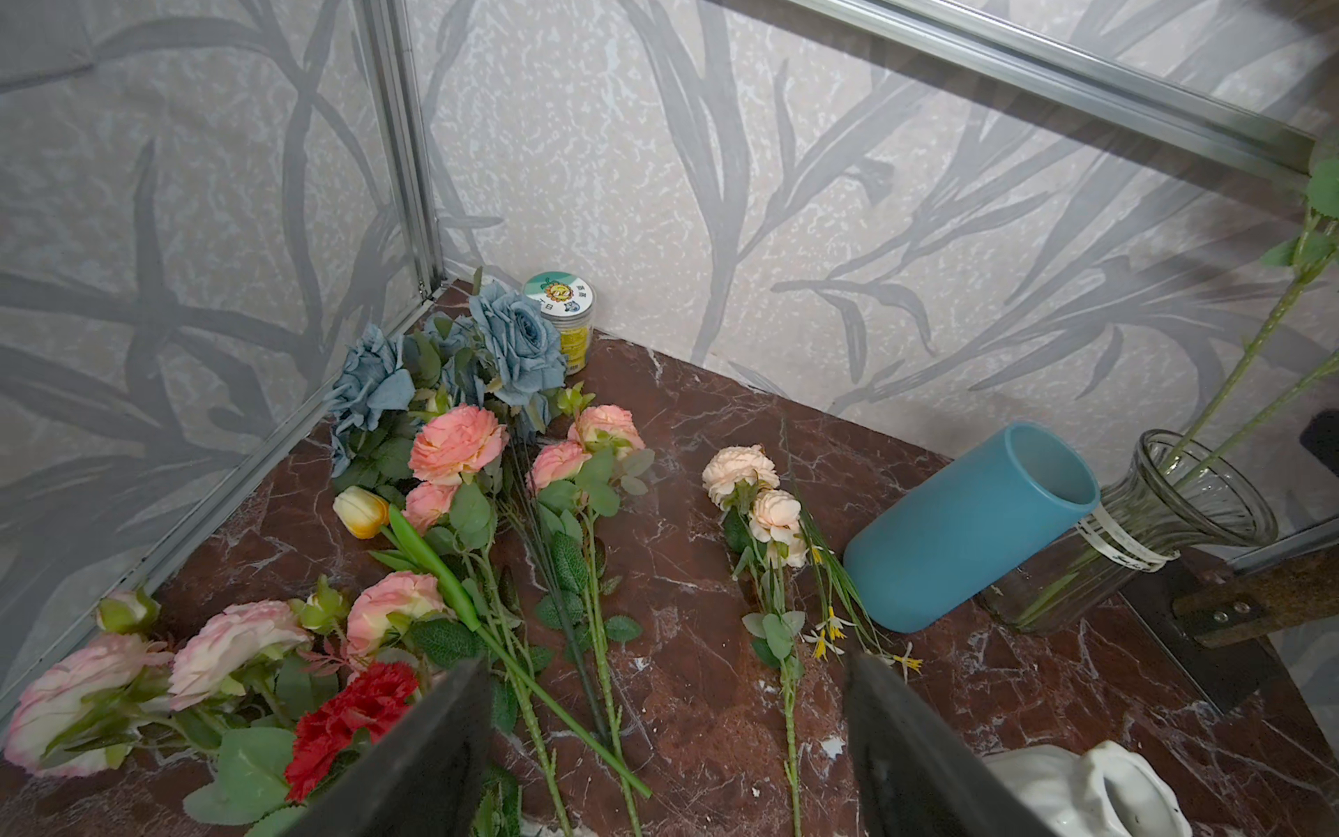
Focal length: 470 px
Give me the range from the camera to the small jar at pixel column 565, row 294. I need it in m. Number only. 0.533
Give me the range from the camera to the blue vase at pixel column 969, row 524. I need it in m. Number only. 0.359
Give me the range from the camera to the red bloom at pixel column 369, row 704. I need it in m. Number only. 0.269
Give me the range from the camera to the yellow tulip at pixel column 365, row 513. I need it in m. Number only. 0.383
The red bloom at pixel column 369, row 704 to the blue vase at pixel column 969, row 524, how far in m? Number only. 0.420
